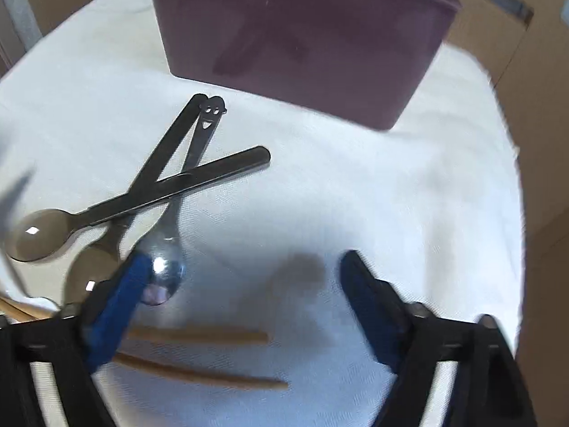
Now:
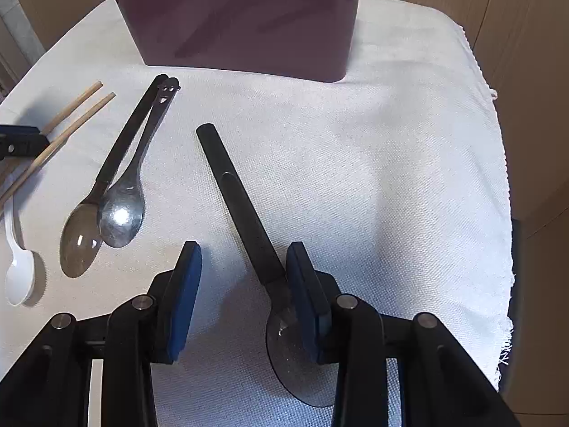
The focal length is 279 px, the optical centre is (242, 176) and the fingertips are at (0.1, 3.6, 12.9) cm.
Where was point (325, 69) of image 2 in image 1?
[380, 118]
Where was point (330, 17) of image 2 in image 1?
[399, 68]
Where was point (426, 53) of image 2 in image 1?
[463, 107]
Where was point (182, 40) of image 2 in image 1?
[222, 55]
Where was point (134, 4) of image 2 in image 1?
[171, 0]
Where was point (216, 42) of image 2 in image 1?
[262, 64]
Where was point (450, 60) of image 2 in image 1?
[484, 118]
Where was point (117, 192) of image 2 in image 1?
[154, 243]
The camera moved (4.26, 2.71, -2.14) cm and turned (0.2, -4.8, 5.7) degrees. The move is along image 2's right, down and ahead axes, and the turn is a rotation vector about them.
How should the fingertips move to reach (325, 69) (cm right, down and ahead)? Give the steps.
In image 1: (380, 118)
Lens distortion: too large to triangulate
Depth ≈ 17.6 cm
Right of the camera ≈ 5.7 cm
Down from the camera ≈ -7.4 cm
Offset = (right, down, depth) - fingertips = (5.7, -7.4, 17.6) - (0.1, 3.6, 12.9) = (5.6, -11.0, 4.7) cm
Would closing now pinch that exact spot? no
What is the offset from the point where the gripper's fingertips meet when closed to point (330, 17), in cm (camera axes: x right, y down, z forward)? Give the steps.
In image 1: (399, 68)
Lens distortion: too large to triangulate
Depth ≈ 14.1 cm
Right of the camera ≈ 5.2 cm
Down from the camera ≈ -9.5 cm
Offset = (right, down, depth) - fingertips = (5.2, -9.5, 14.1) - (0.1, 3.6, 12.9) = (5.1, -13.1, 1.2) cm
Would closing now pinch that exact spot? no
